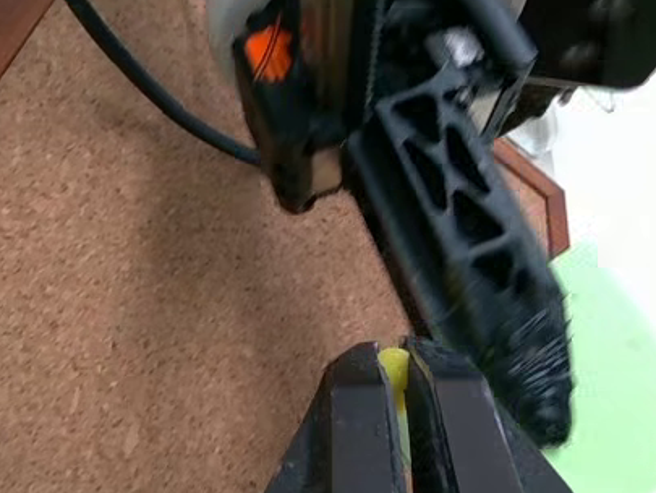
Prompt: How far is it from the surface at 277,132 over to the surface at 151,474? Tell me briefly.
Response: Best guess: 95mm.

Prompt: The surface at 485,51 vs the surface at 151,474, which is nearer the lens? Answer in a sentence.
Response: The surface at 485,51 is in front.

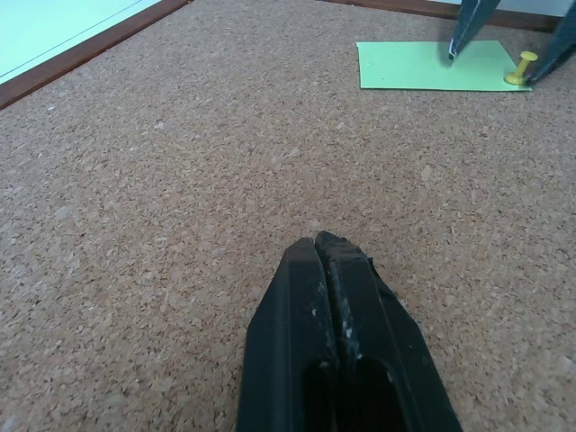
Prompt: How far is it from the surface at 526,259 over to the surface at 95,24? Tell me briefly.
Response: Best guess: 302mm.

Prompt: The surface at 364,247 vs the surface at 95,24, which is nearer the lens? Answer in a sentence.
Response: The surface at 364,247 is in front.

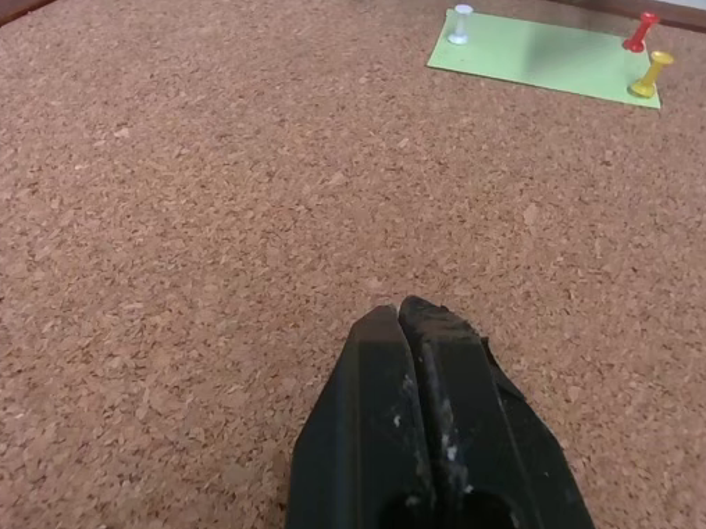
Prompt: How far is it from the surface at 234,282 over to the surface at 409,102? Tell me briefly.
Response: Best guess: 87mm.

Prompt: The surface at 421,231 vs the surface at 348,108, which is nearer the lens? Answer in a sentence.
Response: The surface at 421,231 is in front.

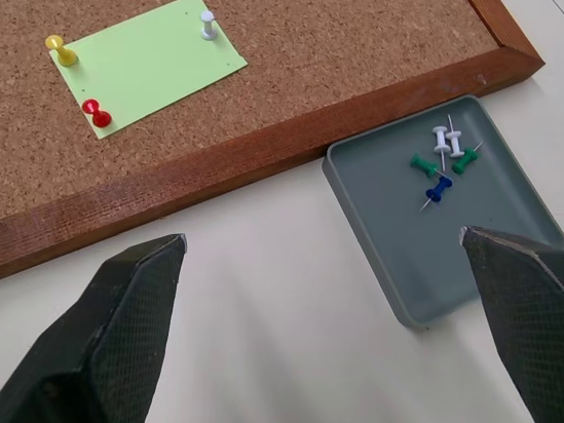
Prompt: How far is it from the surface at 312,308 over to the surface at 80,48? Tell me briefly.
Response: Best guess: 158mm.

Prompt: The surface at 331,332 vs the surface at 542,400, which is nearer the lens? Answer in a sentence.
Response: The surface at 542,400 is in front.

